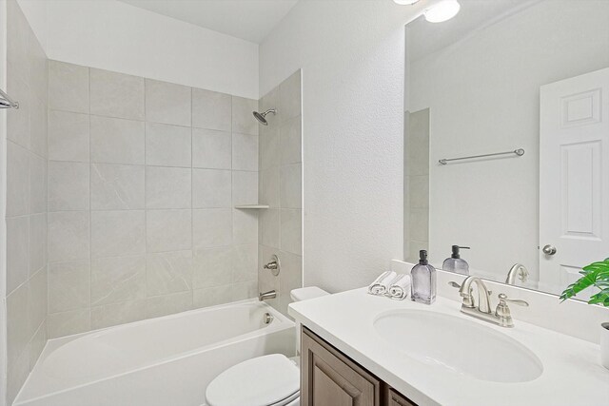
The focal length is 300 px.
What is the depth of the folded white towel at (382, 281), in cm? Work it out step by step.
Opposite edges: (388, 270), (375, 295)
Real span: about 10.5 cm
Span in pixels = sqrt((388 - 375)^2 + (295 - 270)^2) = 28 px
Depth = focal length * real span / span in pixels = 300 * 10.5 / 28 = 112.5 cm
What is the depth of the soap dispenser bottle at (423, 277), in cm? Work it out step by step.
Opposite edges: (423, 249), (423, 303)
Real span: about 18.9 cm
Span in pixels = 303 - 249 = 54 px
Depth = focal length * real span / span in pixels = 300 * 18.9 / 54 = 105.0 cm
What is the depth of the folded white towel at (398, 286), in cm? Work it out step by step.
Opposite edges: (400, 274), (400, 299)
Real span: about 9.4 cm
Span in pixels = 299 - 274 = 25 px
Depth = focal length * real span / span in pixels = 300 * 9.4 / 25 = 112.8 cm
